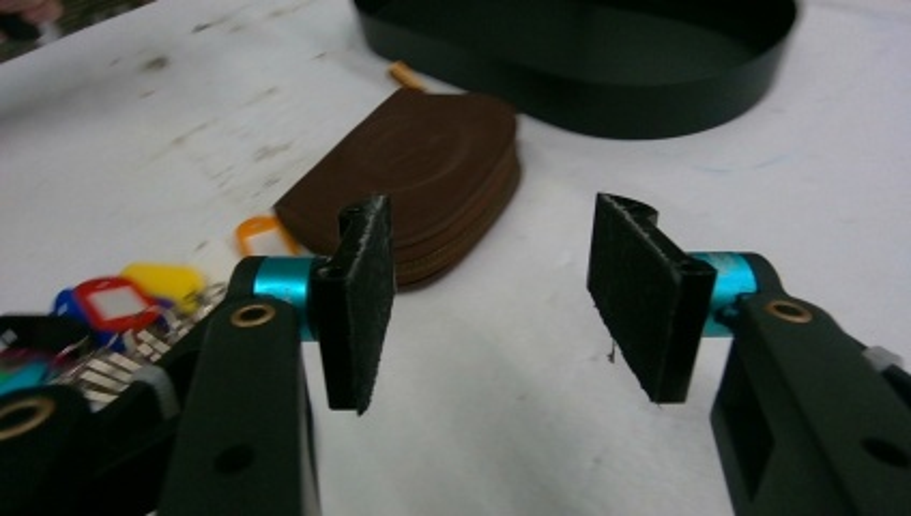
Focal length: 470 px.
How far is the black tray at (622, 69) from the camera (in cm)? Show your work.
True size: about 19.2 cm
Edges: (417, 69), (774, 69)
Size in the image = 774 - 417 = 357 px
Depth = focal length * true size / size in the image = 470 * 19.2 / 357 = 25.3 cm
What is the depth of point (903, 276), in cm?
16.0
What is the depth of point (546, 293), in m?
0.178
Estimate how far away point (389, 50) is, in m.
0.310
